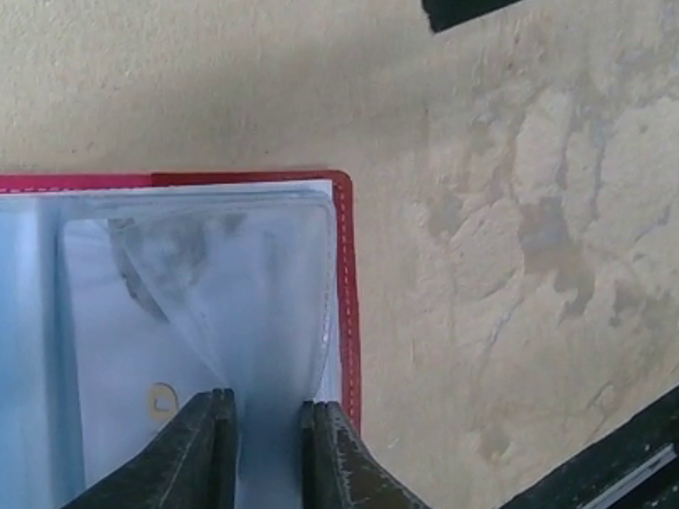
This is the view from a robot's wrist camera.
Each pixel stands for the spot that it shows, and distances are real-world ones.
Measured point to point, the point at x=634, y=135 and the point at x=196, y=132 are 0.180 m apart.
The point at x=196, y=132 sits 0.189 m from the camera.
A string stretched from the point at x=460, y=149 to the point at x=422, y=223 would measure 0.029 m.
Straight-line distance, the point at x=450, y=450 to the point at x=405, y=428: 0.022 m.
Looking through the camera, the point at x=160, y=319 is about 0.151 m away.
The point at x=634, y=135 sits deeper in the scene than the point at x=460, y=149, by 0.048 m.
The point at x=450, y=450 sits 0.239 m from the camera.
